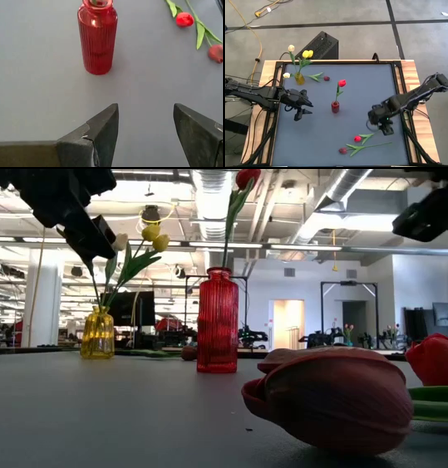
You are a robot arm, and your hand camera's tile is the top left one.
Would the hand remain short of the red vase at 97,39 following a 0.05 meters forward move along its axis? Yes
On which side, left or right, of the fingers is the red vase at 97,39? left
